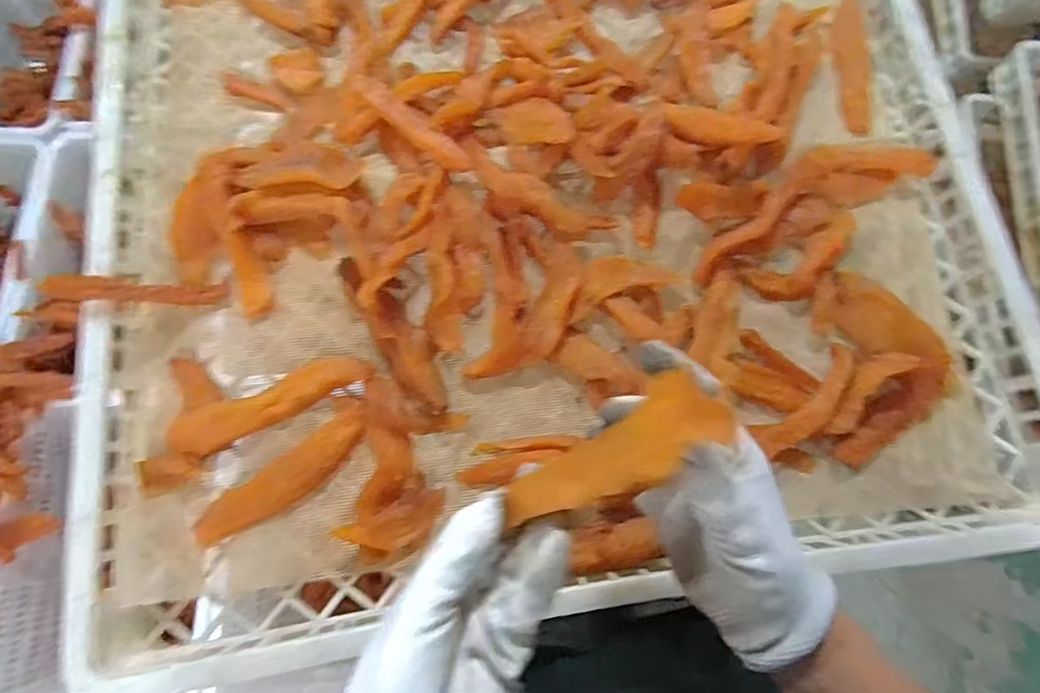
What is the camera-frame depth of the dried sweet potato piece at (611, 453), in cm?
28.8
